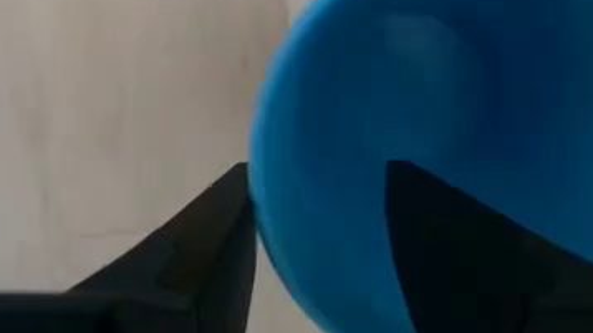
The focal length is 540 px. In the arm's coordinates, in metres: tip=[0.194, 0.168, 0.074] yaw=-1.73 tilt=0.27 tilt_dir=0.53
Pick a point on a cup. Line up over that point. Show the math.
Cup: pixel (514, 55)
Going straight down, the gripper lands at: (336, 115)
Offset right in the image ≈ 0.050 m
Offset up in the image ≈ 0.022 m
Image right, in the arm's axes = (cos(yaw), sin(yaw)) = (cos(-1.73), sin(-1.73)) = (-0.159, -0.987)
Image up, in the arm's axes = (-sin(yaw), cos(yaw)) = (0.987, -0.159)
Move = offset right * image right + offset up * image up = 0.050 * (-0.159, -0.987) + 0.022 * (0.987, -0.159) = (0.014, -0.053) m
Goal = tip + move = (0.194, 0.168) + (0.014, -0.053) = (0.208, 0.115) m
Distance to move = sqrt(0.014^2 + (-0.053)^2) = 0.055 m
Lined up to begin with (within 0.02 m)? 0.055 >= 0.02, so no
